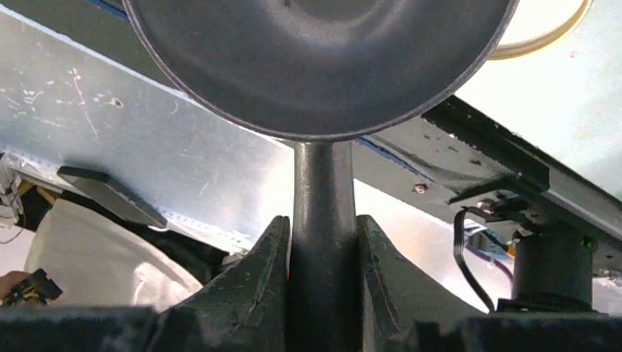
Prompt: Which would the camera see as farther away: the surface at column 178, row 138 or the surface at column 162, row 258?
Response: The surface at column 162, row 258

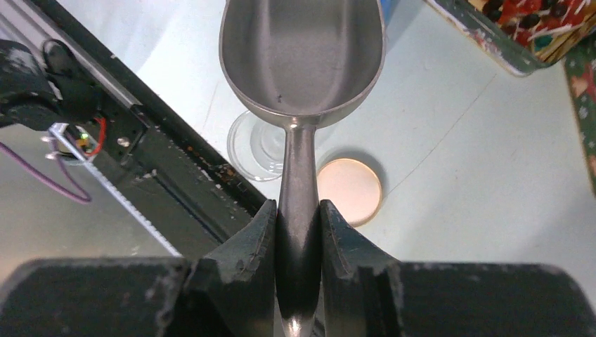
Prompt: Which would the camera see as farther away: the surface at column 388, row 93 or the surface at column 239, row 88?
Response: The surface at column 388, row 93

